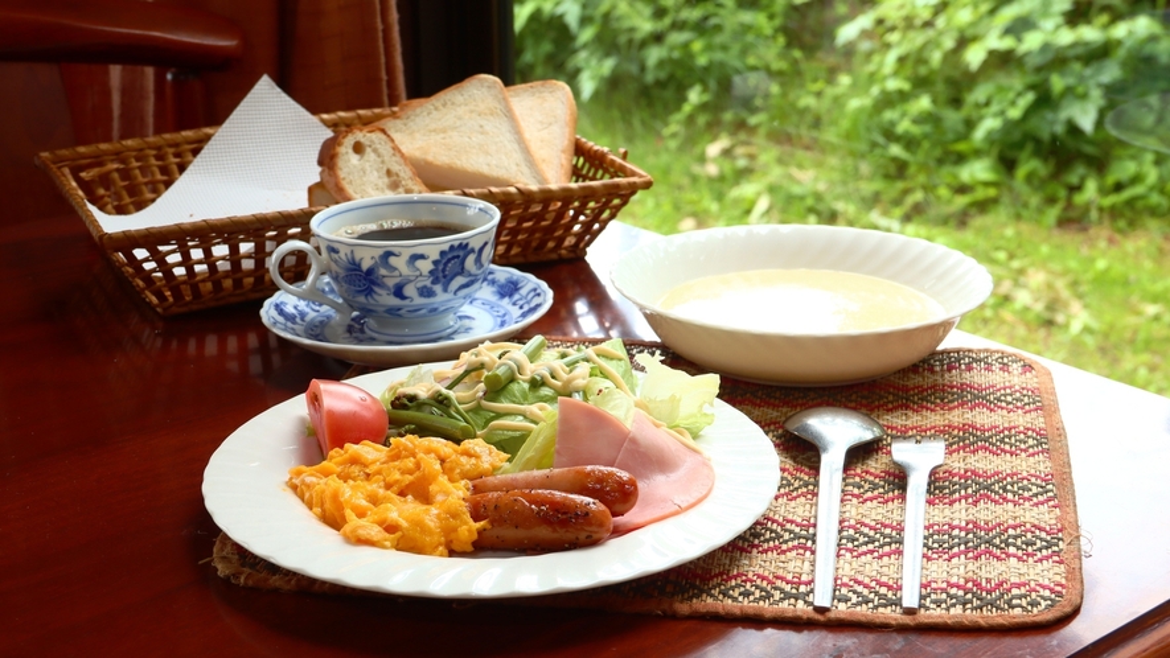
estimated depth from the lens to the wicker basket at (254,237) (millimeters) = 935
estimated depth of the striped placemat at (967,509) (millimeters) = 718
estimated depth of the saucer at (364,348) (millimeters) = 852
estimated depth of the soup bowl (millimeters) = 929
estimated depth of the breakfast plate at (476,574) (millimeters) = 644
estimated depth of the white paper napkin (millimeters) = 1105
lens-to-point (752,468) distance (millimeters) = 714
